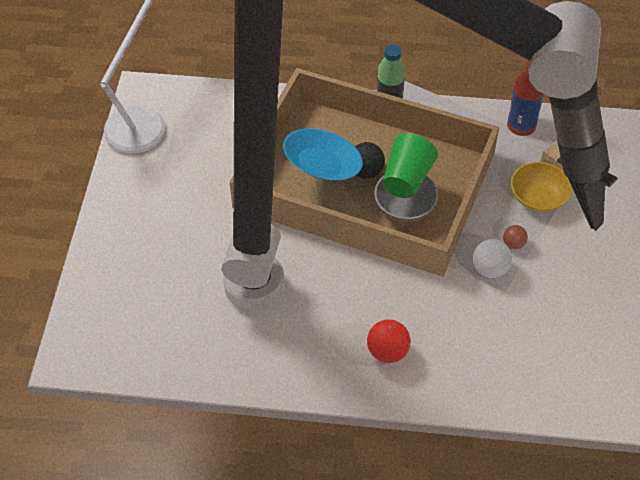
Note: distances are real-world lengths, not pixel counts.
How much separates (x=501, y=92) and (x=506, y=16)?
6.374 feet

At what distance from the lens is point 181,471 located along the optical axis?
2.488 meters

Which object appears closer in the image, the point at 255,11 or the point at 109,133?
the point at 255,11

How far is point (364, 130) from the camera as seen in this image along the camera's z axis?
6.817 ft

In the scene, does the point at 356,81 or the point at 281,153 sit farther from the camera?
the point at 356,81

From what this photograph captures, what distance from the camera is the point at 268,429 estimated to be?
8.361ft

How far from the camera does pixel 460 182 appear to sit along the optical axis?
2002 mm

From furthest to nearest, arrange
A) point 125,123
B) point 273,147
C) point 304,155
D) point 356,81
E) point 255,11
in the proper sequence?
point 356,81, point 125,123, point 304,155, point 273,147, point 255,11

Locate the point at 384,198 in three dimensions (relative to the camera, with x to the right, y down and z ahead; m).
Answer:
(0.116, -0.074, 1.965)

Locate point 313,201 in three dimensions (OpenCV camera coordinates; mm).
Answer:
(-12, -70, 1978)

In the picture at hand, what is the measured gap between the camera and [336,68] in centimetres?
323.7

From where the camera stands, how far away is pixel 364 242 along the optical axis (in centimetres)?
189.5

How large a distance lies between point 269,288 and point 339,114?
439 millimetres

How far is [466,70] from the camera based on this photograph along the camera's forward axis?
10.594ft

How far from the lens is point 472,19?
1.268 metres

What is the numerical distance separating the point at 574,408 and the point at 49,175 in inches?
69.47

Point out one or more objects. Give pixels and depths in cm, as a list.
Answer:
- bowl [540,186]: 199.4 cm

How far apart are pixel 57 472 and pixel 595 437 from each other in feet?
4.294
